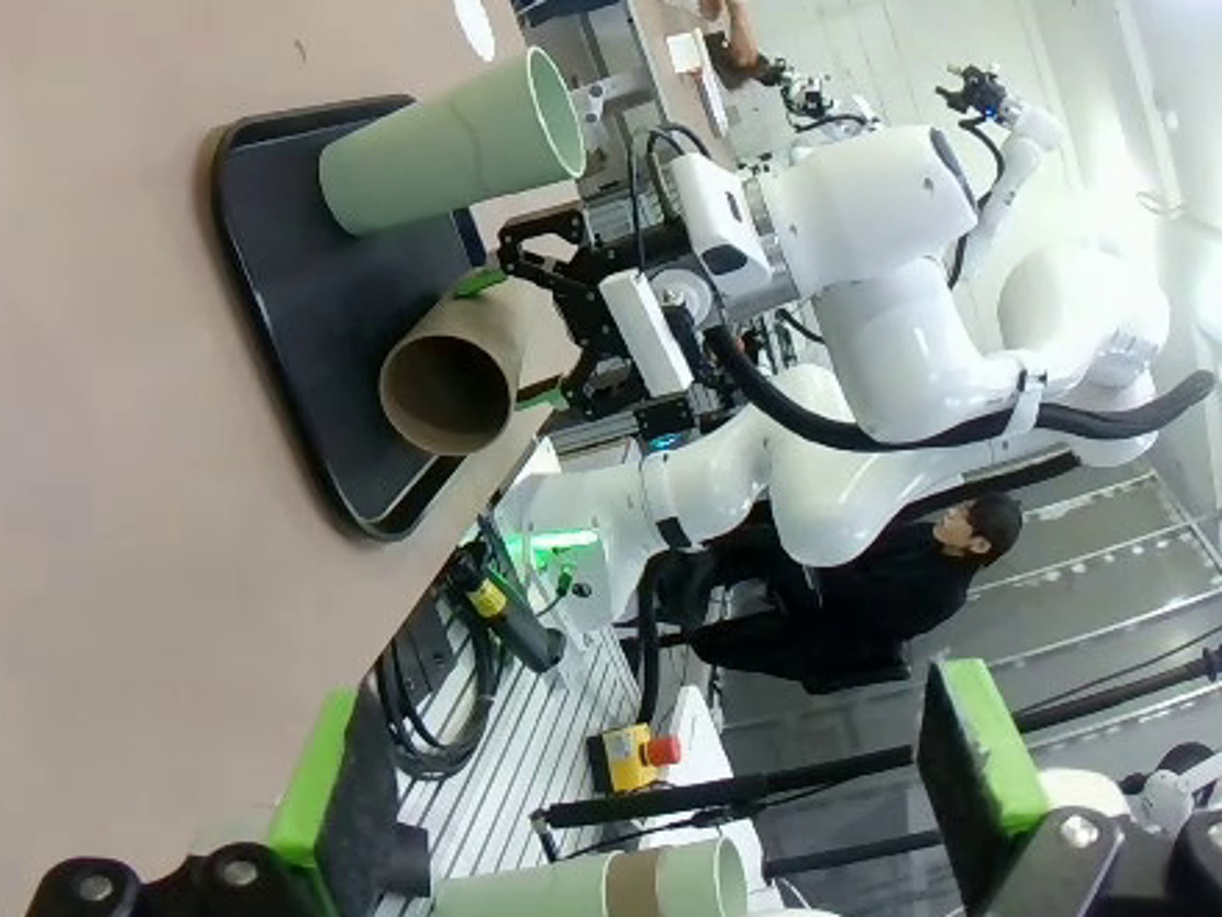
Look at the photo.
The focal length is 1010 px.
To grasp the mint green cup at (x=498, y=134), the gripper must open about 2.8 in.
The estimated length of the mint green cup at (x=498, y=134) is 6.8 in.
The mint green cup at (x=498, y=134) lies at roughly 23.0 in from the camera.
